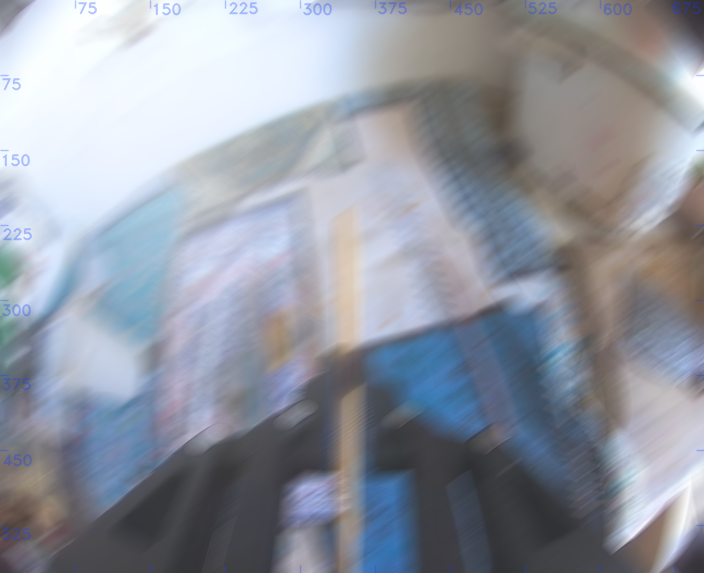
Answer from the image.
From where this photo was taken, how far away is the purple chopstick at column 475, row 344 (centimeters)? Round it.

20

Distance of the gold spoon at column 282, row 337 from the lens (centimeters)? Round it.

22

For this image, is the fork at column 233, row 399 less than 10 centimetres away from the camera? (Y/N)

N

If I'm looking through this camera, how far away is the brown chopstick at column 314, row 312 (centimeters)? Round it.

24

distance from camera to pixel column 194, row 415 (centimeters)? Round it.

21

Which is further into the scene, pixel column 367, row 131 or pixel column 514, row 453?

pixel column 367, row 131

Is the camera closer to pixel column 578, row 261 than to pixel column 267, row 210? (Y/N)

Y

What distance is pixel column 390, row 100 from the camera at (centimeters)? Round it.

30

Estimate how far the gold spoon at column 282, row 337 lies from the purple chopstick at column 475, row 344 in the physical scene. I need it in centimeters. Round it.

15

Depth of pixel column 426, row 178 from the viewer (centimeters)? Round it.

30

